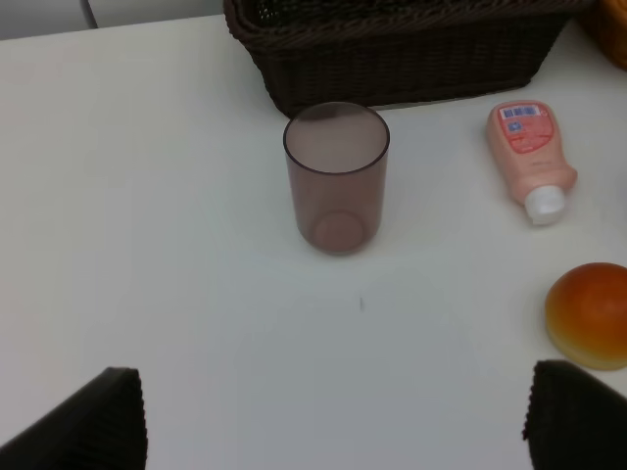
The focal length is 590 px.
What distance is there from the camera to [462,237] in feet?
1.45

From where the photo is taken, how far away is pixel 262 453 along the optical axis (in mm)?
350

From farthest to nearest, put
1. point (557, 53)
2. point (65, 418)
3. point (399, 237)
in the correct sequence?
point (557, 53) → point (399, 237) → point (65, 418)

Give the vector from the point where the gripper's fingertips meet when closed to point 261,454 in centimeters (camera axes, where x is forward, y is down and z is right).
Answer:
(22.6, 9.6, -3.7)

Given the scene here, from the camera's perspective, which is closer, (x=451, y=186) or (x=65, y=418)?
(x=65, y=418)

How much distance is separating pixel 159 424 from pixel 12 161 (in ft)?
0.91

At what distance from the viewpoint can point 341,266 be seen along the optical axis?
43.0cm

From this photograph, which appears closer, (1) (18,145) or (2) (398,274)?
(2) (398,274)

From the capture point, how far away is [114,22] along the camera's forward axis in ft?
2.11

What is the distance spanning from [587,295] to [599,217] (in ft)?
0.39

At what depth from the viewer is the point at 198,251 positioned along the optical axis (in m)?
0.44

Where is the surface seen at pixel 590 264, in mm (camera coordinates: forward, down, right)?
(379, 17, 172)

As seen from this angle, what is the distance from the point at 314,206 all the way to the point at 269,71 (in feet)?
0.49

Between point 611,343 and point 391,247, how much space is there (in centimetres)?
15.8

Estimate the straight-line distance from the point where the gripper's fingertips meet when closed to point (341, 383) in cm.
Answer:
25.9

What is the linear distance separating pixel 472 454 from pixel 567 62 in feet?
1.28

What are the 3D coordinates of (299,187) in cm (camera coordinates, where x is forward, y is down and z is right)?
(38.7, -3.3, -1.3)

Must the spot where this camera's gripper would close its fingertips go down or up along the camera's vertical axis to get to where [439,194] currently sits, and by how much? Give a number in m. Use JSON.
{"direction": "up", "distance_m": 0.065}

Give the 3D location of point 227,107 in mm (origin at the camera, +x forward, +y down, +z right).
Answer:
(541, -119, -82)

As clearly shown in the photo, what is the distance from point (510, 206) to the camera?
1.507 ft

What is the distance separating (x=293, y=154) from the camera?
383 millimetres

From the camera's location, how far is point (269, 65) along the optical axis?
18.54 inches

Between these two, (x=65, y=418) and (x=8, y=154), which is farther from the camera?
(x=8, y=154)

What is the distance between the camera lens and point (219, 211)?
466 mm

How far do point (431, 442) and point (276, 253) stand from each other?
0.559 ft

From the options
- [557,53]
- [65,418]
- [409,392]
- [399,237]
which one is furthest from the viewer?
[557,53]

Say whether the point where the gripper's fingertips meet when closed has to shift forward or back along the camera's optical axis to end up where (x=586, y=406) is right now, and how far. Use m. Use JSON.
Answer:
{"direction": "back", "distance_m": 0.025}
